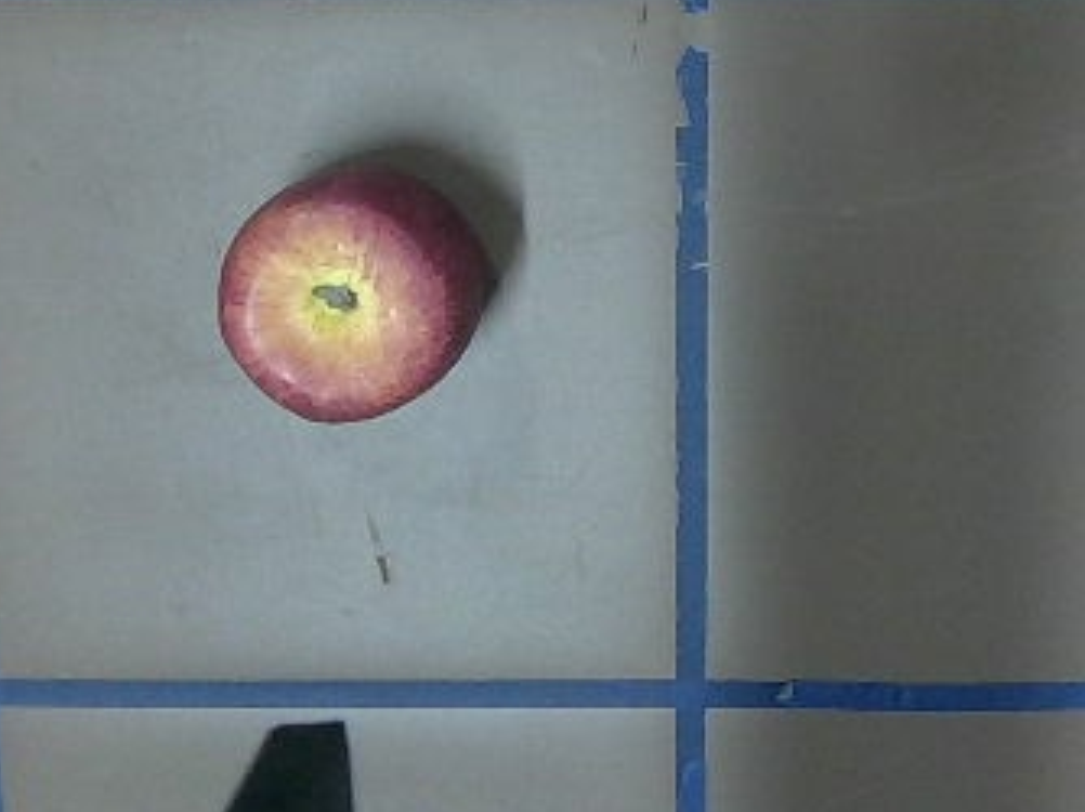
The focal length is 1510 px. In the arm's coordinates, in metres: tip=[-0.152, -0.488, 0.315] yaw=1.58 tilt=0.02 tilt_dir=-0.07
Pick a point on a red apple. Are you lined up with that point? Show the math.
Red apple: pixel (355, 293)
Spot straight below the gripper: (732, 257)
Offset right in the picture ≈ -0.107 m
Offset up in the picture ≈ 0.002 m
Picture right, in the arm's axes = (cos(yaw), sin(yaw)) = (cos(1.58), sin(1.58)) = (-0.009, 1.000)
Picture up, in the arm's axes = (-sin(yaw), cos(yaw)) = (-1.000, -0.009)
Move = offset right × picture right + offset up × picture up = -0.107 × (-0.009, 1.000) + 0.002 × (-1.000, -0.009) = (-0.001, -0.107) m
Target = tip + move = (-0.152, -0.488) + (-0.001, -0.107) = (-0.153, -0.595) m
Distance to move = √((-0.001)² + (-0.107)²) = 0.107 m
Lined up (within 0.02 m)? 0.107 ≥ 0.02, so no
